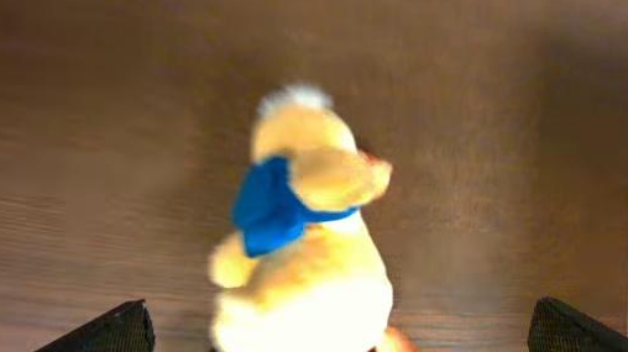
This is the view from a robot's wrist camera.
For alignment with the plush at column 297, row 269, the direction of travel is left.
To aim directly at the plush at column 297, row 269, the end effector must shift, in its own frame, down.
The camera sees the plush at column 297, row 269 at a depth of 0.158 meters.
